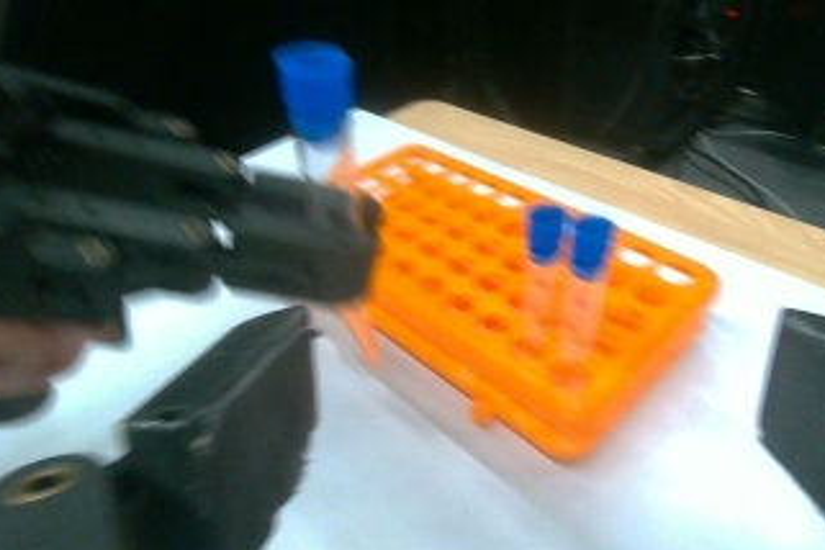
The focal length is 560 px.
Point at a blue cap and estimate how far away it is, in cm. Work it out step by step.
Position in the image: (314, 68)
Opposite edges: (281, 91), (353, 91)
Apparent size = 353 - 281 = 72 px
True size: about 1.6 cm
Depth = focal length * true size / apparent size = 560 * 1.6 / 72 = 12.4 cm
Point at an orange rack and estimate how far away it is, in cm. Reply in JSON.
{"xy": [448, 291], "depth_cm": 28.2}
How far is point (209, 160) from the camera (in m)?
0.164
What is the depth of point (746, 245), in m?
0.408
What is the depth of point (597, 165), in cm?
50.8
